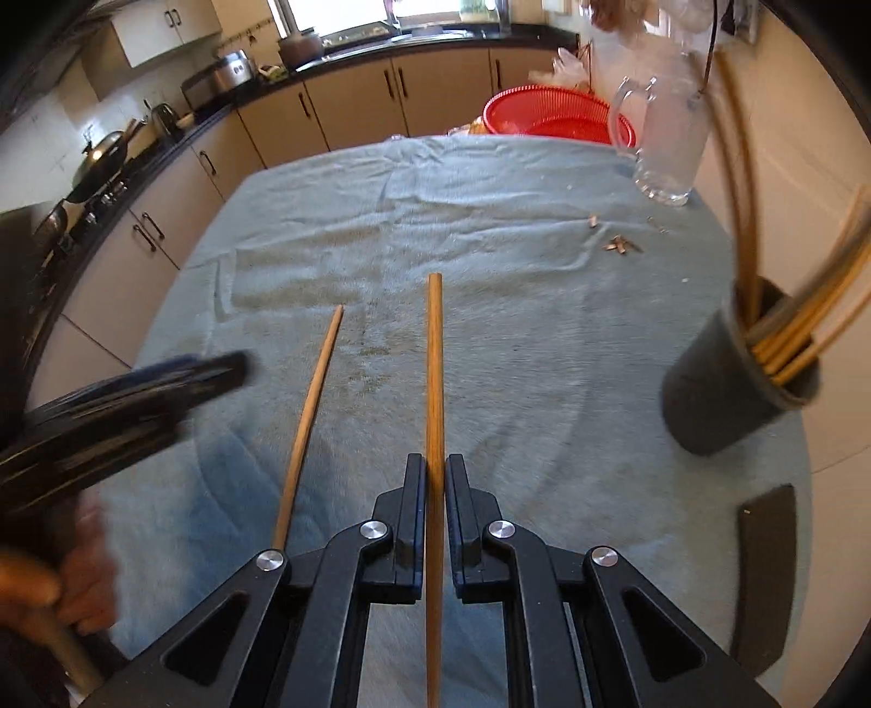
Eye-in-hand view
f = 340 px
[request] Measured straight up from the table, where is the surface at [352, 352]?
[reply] 0 inches
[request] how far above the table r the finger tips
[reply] 3 inches
